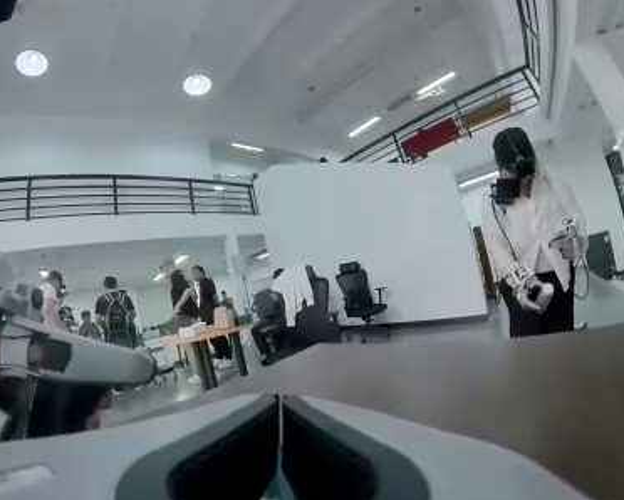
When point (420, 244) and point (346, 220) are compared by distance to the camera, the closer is point (420, 244).
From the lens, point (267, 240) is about 5.26 meters away.
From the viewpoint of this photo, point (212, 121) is 5.50 meters away.
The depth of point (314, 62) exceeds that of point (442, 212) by 1.89 meters.
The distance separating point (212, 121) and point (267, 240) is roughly 3.29 meters.
